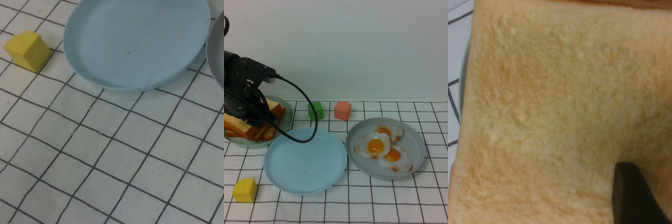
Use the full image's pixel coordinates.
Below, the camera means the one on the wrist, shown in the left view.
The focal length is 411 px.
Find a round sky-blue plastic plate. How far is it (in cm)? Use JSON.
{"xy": [137, 39], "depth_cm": 52.6}
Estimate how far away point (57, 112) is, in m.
0.50
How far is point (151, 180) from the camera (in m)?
0.44
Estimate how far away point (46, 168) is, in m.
0.47
